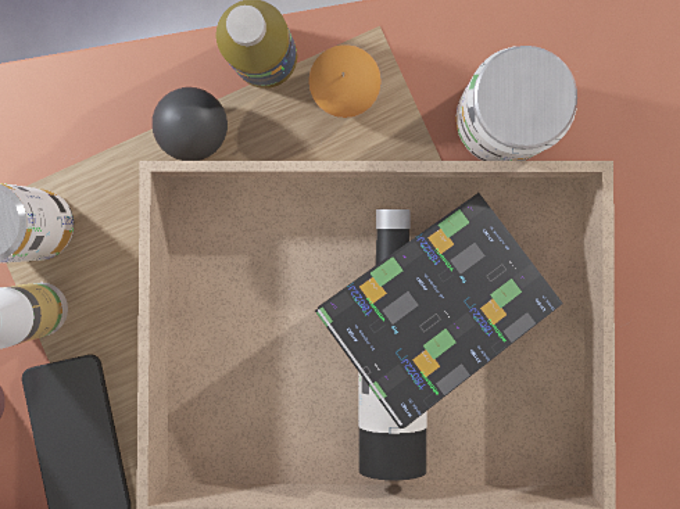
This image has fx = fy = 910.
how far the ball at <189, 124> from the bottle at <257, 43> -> Approximately 3.9 in.
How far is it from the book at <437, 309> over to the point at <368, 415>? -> About 4.4 in.
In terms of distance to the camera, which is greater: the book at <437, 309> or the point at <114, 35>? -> The more distant is the point at <114, 35>.
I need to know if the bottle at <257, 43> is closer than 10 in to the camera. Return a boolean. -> False
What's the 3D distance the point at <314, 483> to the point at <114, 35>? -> Roughly 44.9 in in a straight line.
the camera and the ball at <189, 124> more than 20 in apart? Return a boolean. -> True
